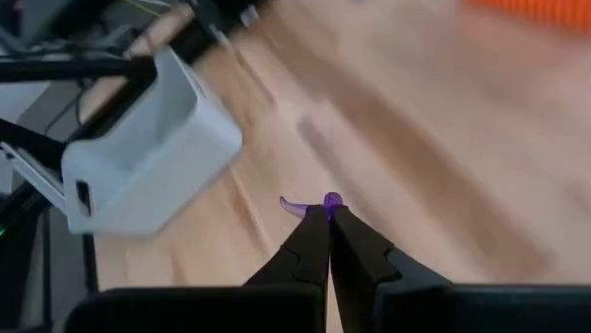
Q1. For point 309,12 and point 580,274, how much farther from the camera is the first? In cm, please.
A1. The gap is 20.5 cm.

Q2. Which is closest to the camera between point 353,305 and point 217,204?
A2. Closer: point 353,305

Q3. Estimate how far from the lens point 497,265 is. In cm, please.
A3. Its depth is about 21.0 cm.

Q4. In this image, is point 16,304 over 300 cm away from the camera?
A4. nope

Q5. How much distance separates the camera from point 120,264? In cm, please.
A5. Estimated at 39.6 cm.

